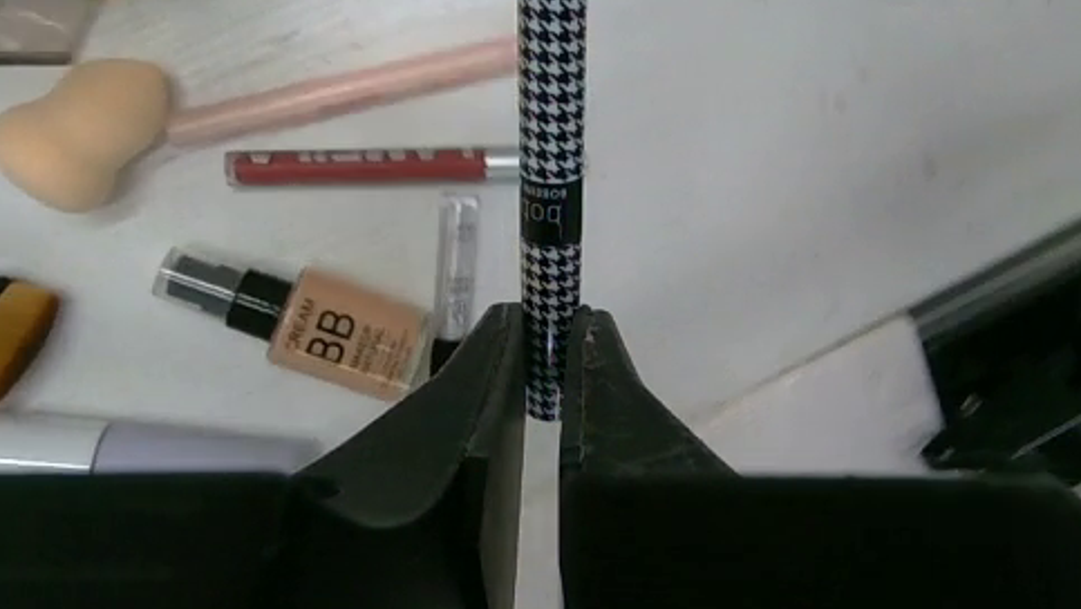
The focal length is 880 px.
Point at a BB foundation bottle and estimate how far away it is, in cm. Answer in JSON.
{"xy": [321, 332], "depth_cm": 30.5}
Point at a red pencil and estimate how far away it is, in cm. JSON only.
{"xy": [365, 166], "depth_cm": 32.4}
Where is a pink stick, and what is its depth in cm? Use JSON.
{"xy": [356, 88], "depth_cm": 32.2}
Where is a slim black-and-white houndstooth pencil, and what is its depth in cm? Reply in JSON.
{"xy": [551, 21], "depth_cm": 11.5}
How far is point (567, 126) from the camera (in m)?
0.123
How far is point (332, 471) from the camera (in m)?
0.079
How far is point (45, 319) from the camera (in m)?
0.302
